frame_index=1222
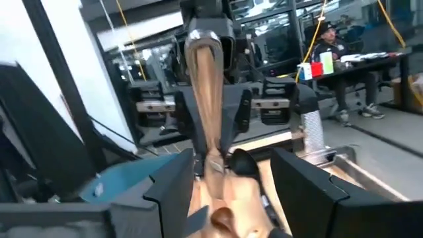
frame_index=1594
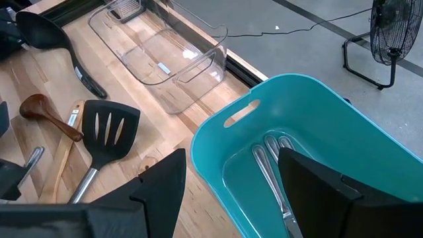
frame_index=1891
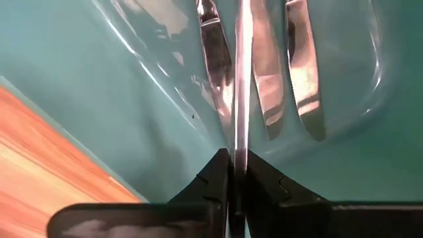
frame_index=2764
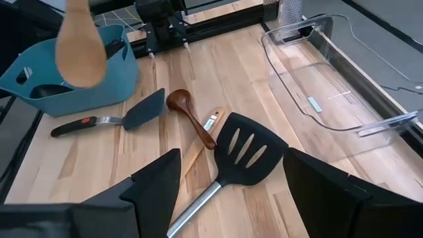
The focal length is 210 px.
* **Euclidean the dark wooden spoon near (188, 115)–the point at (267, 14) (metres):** 0.38
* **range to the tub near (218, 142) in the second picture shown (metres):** 0.30
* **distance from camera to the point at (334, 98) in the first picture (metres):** 3.50
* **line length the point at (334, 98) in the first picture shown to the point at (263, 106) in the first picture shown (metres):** 3.79
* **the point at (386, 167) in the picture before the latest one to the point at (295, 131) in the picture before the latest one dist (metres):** 0.06
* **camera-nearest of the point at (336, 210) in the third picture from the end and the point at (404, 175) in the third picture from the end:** point at (336, 210) in the third picture from the end
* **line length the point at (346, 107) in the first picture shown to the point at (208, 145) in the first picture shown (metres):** 3.74
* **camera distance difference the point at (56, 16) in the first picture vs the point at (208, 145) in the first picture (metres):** 3.07
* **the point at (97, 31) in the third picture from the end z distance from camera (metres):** 0.57
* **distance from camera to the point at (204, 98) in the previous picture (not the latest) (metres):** 0.16
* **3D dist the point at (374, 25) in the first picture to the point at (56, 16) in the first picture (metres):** 5.04
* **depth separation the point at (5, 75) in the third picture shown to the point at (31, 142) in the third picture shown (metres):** 0.03
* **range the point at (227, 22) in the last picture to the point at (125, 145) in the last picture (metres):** 0.48
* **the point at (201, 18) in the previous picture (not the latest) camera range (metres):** 0.13
